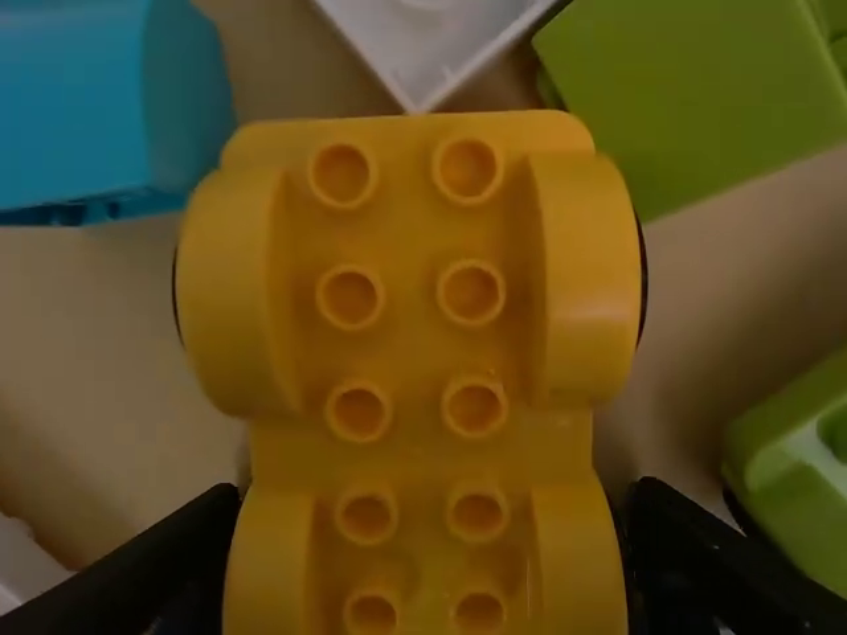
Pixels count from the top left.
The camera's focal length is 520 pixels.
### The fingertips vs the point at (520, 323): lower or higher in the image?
lower

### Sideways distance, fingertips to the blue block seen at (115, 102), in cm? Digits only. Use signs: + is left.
4.0

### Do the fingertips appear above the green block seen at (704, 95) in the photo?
no

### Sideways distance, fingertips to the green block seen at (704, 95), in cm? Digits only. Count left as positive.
-3.5

